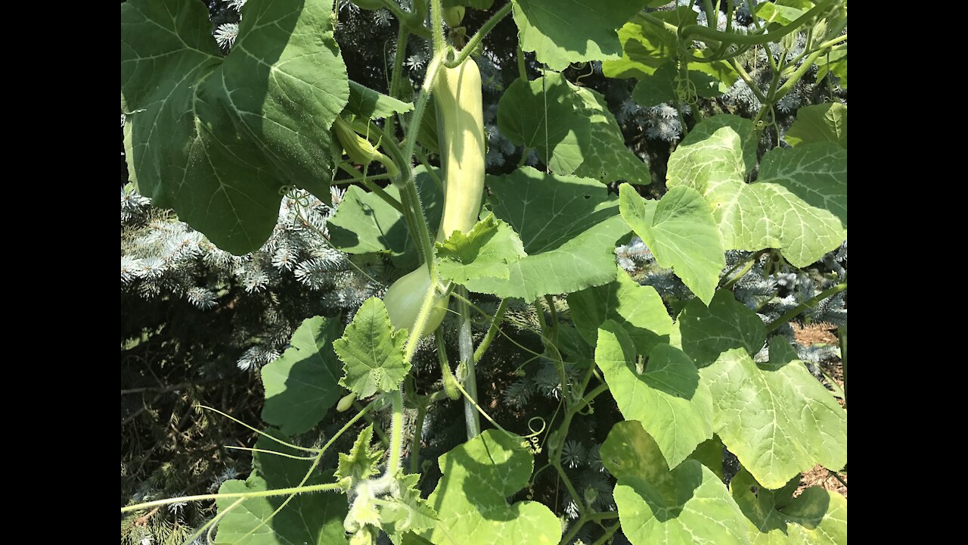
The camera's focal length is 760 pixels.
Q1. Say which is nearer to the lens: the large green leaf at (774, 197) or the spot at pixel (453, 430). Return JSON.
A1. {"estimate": "large green leaf at (774, 197)"}

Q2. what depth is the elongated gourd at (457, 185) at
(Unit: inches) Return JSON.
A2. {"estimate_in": 34.6}

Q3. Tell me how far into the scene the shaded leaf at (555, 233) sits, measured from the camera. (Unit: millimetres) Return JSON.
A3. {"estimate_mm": 967}

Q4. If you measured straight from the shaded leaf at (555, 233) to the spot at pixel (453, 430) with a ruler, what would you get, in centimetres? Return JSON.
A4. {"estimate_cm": 53.1}

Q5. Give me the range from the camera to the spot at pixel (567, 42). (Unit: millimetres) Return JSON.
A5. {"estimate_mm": 810}

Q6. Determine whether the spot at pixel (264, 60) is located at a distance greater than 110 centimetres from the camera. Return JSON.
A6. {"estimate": false}

